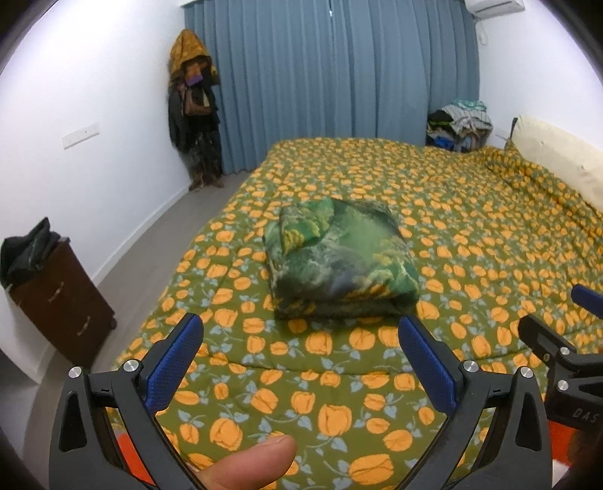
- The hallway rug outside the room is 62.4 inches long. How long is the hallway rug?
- The hallway rug is 62.4 inches long.
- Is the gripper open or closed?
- The gripper is open.
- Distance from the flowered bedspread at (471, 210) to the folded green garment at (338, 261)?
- 74 centimetres.
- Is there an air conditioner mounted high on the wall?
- Yes, part of a white air conditioner is visible near the top right.
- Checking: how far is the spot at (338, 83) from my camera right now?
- 188 centimetres.
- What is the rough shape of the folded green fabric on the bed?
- Roughly rectangular
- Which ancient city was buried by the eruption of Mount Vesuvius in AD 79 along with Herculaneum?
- Pompeii was buried by that eruption.
